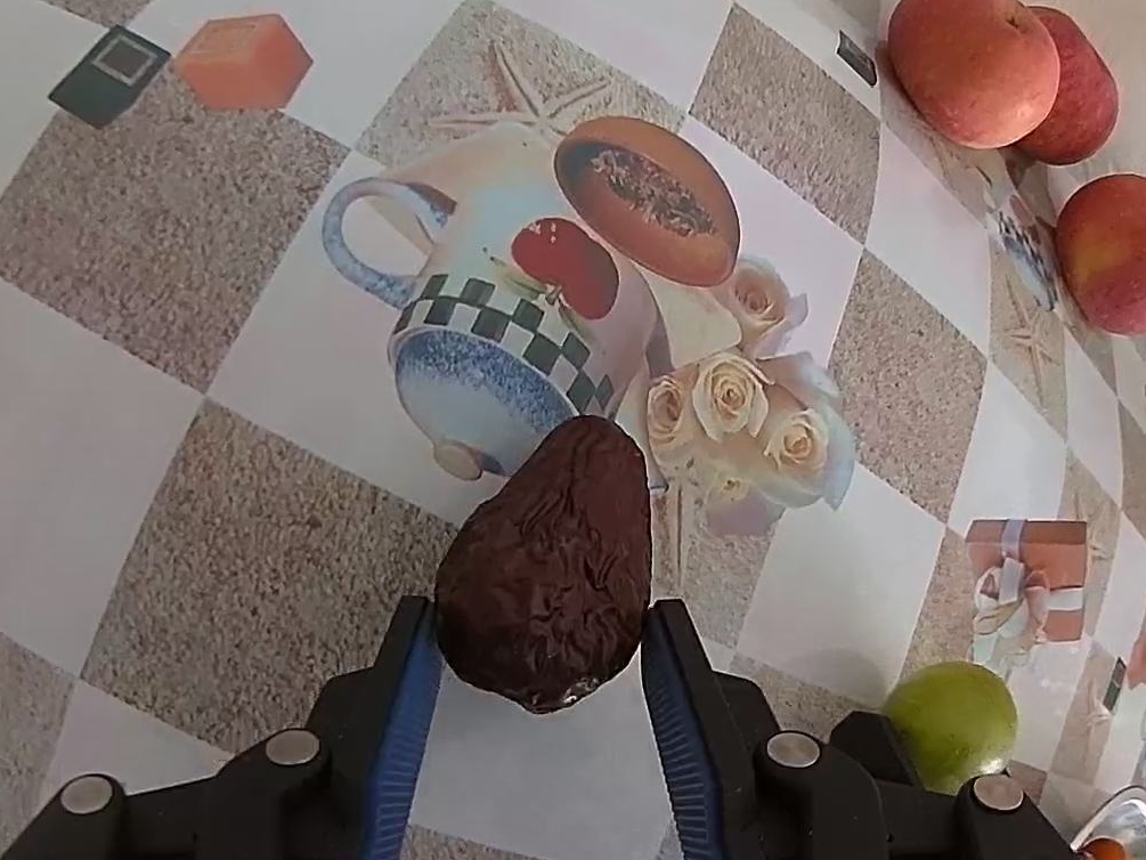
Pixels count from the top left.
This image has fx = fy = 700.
width of the wrinkled brown fruit at (543, 577)?
Answer:
About 4.6 cm
How much distance separates the camera from the wrinkled brown fruit at (543, 577)?
Answer:
About 10.9 cm
